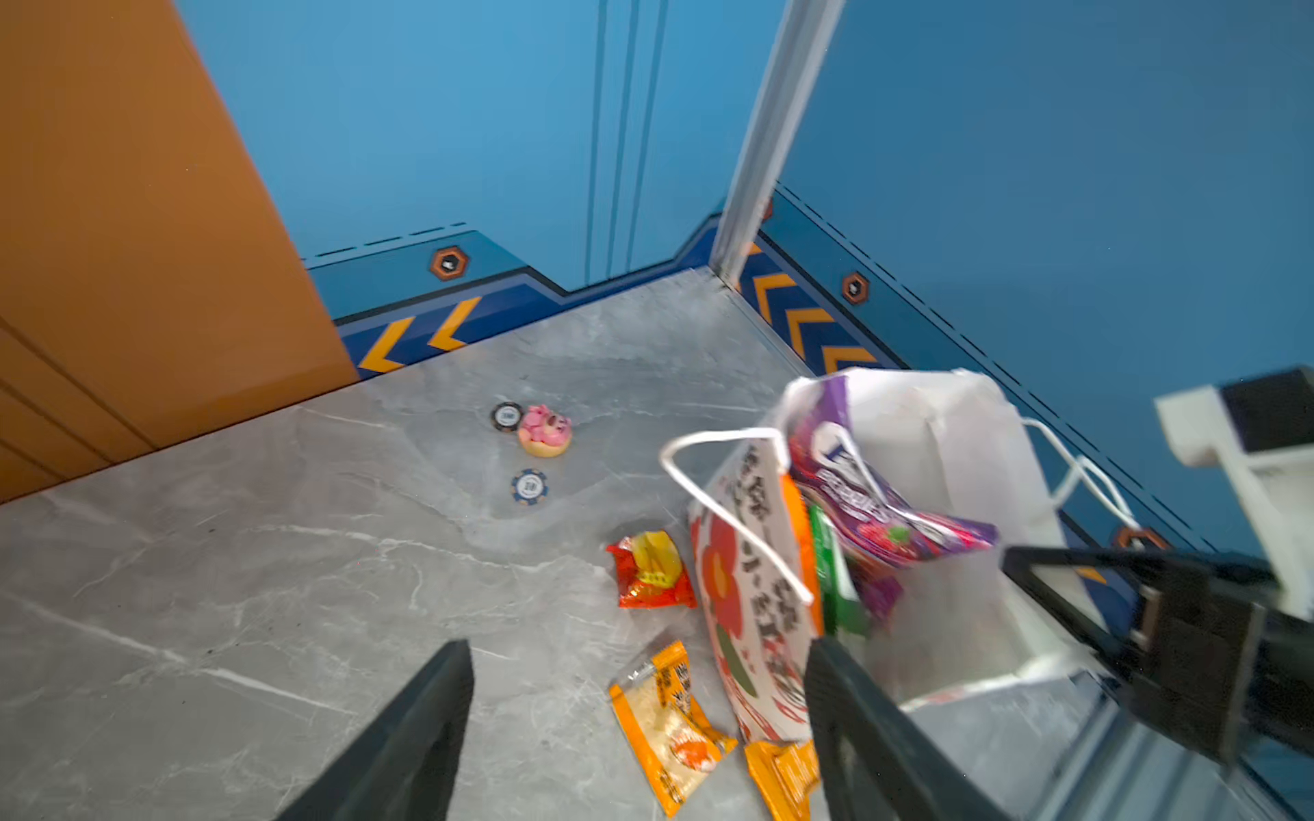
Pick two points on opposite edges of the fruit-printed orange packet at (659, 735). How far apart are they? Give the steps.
Real size ≈ 6.6 cm
Endpoints: (634, 750), (702, 712)
Size in pixels = √((702 - 634)² + (750 - 712)²) = 78 px
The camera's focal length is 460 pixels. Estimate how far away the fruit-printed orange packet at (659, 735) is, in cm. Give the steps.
Depth = focal length × real size / size in pixels = 460 × 6.6 / 78 = 38.9 cm
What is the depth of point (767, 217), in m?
0.729
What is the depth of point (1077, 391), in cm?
46.8
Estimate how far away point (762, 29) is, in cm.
55.3
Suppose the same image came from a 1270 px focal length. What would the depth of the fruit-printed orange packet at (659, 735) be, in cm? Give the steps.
Depth = focal length × real size / size in pixels = 1270 × 6.6 / 78 = 107.5 cm
